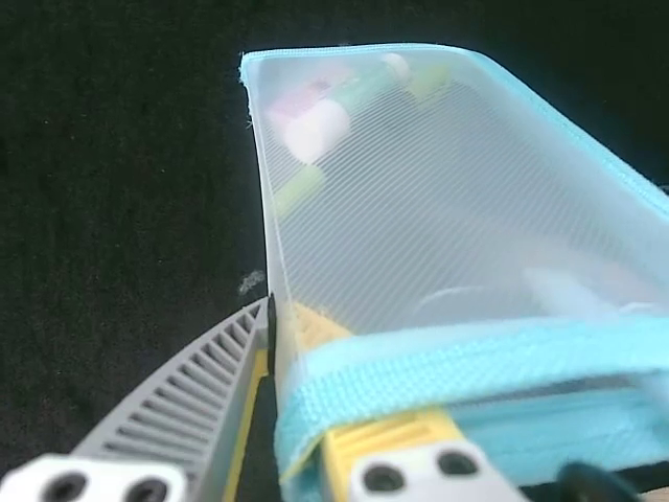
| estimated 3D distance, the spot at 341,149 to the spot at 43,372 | 22 cm |
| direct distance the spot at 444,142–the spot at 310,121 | 6 cm |
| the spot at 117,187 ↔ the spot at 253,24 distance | 13 cm |
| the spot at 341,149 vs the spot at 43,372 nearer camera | the spot at 341,149 |
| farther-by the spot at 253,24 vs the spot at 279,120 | 8 cm |
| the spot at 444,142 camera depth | 21 cm |
